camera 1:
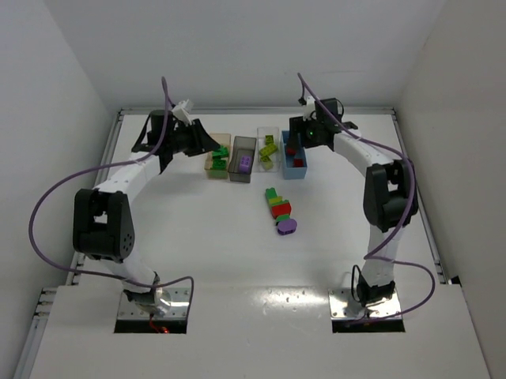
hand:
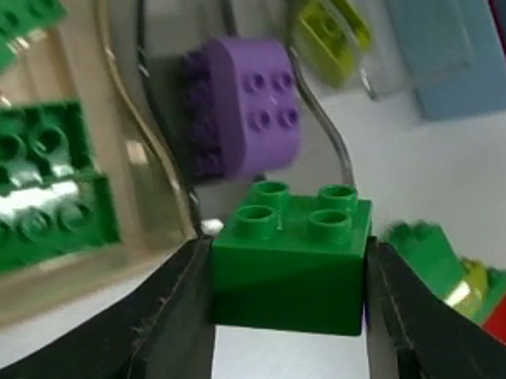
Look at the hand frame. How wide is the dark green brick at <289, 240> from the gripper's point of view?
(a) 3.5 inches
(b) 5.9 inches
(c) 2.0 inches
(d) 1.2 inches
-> d
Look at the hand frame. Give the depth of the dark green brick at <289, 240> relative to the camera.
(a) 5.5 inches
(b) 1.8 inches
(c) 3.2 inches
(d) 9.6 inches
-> a
